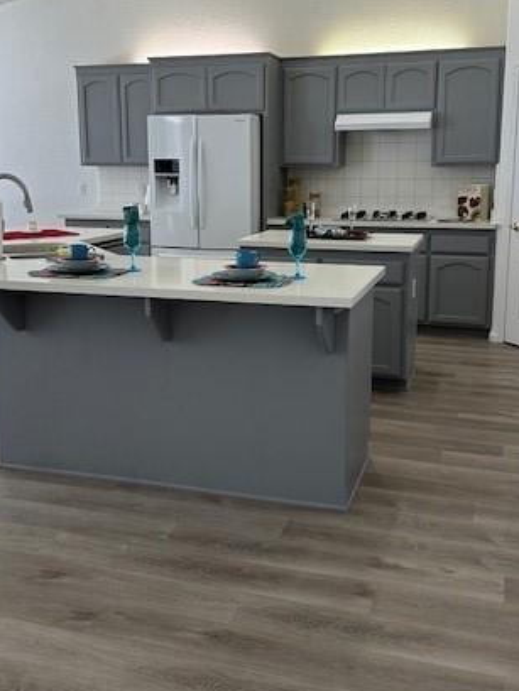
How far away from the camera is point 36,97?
23.7ft

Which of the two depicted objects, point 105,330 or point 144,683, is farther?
point 105,330

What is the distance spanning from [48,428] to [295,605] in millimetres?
1464

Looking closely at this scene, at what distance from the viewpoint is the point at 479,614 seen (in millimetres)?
2338

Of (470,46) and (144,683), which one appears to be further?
(470,46)

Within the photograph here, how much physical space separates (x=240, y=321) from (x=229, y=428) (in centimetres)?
45

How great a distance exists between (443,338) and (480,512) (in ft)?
9.66

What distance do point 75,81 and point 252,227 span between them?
8.52 ft

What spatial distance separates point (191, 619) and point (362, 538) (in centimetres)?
76

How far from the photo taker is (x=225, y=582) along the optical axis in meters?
2.50

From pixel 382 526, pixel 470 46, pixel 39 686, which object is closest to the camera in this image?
pixel 39 686

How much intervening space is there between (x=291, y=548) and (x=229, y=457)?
0.52m

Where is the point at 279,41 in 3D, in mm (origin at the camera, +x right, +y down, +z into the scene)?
(179, -2690, 6437)

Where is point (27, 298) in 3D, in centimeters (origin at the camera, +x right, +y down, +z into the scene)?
(-100, -21, 321)

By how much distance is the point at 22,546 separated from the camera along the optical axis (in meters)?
2.73

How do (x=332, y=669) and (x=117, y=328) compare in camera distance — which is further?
(x=117, y=328)

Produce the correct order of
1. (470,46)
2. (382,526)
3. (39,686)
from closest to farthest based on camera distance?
(39,686) → (382,526) → (470,46)

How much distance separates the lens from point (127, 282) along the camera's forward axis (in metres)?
2.87

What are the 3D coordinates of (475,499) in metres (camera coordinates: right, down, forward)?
(0.87, 0.62, 3.09)

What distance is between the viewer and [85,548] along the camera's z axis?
8.90 feet

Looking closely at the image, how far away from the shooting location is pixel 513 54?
527cm

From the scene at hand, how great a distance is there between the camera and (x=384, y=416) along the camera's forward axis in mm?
4037

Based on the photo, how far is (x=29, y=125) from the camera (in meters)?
7.32
